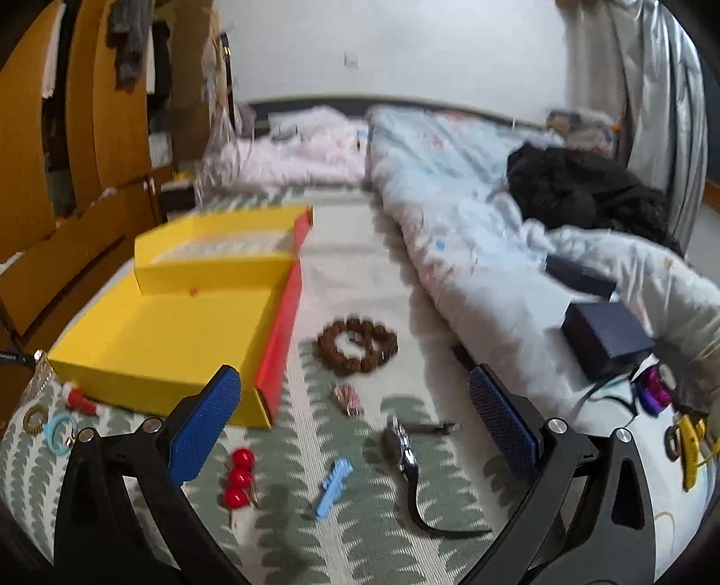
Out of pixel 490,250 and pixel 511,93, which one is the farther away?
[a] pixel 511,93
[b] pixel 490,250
a
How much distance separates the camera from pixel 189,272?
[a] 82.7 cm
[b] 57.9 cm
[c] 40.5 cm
c
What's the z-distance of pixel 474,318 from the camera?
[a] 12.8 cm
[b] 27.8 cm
b
